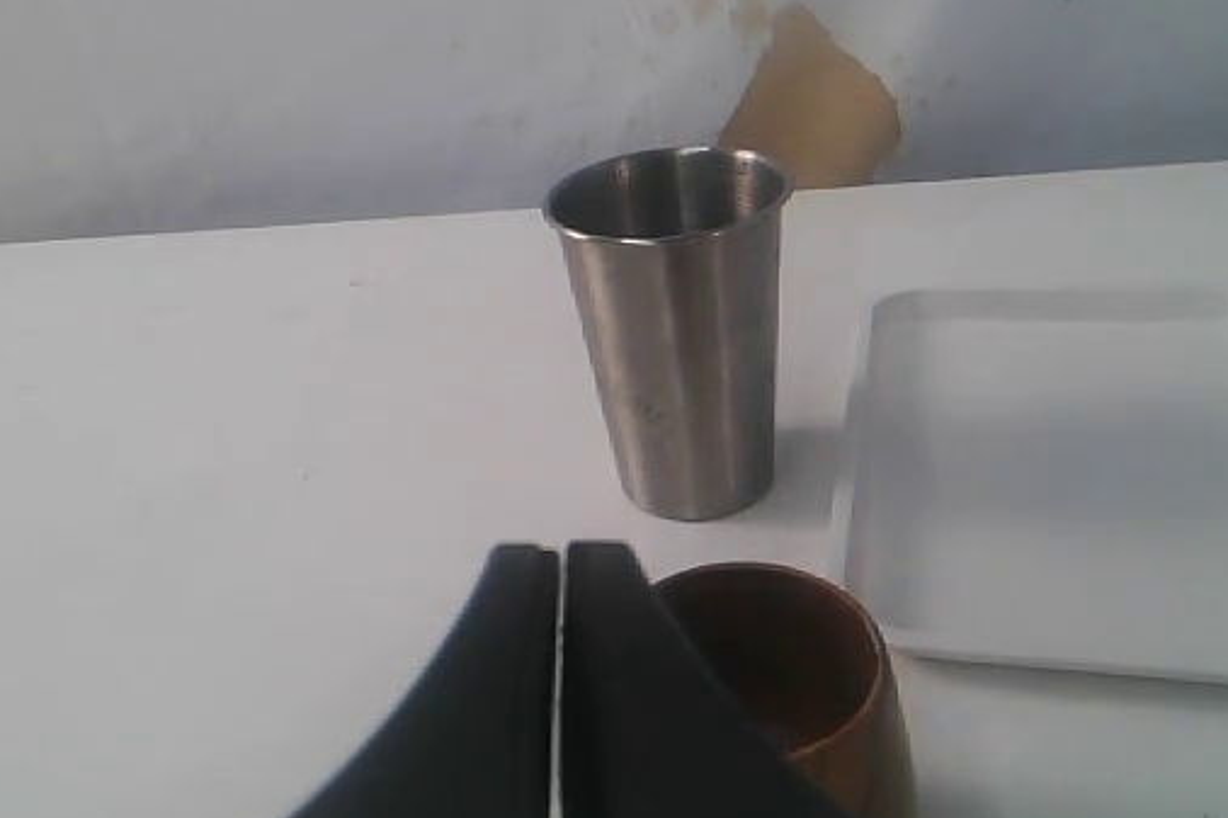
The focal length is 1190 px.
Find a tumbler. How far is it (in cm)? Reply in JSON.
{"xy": [671, 333], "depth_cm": 38.3}
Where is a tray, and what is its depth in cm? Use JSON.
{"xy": [1090, 476], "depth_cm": 42.3}
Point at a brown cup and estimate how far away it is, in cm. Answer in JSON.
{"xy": [799, 685], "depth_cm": 29.4}
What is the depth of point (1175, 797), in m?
0.305
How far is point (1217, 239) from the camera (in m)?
0.580
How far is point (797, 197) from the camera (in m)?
0.698
